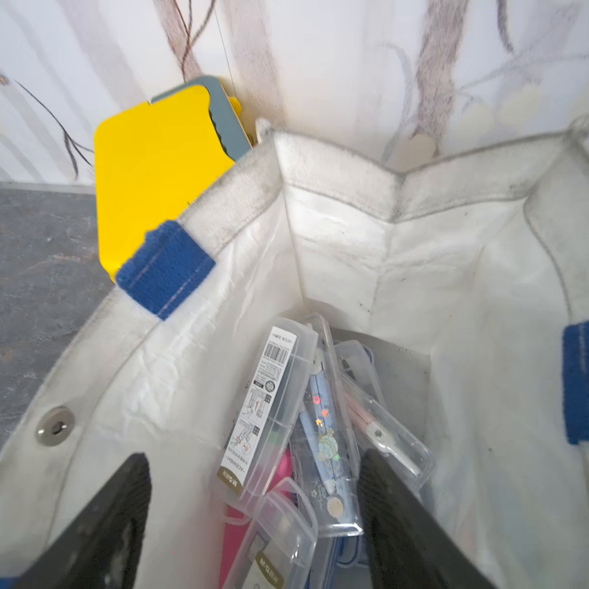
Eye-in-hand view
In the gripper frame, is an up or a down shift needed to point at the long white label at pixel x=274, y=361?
down
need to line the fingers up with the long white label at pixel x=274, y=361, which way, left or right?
right
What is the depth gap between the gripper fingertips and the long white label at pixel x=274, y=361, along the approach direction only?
129 millimeters
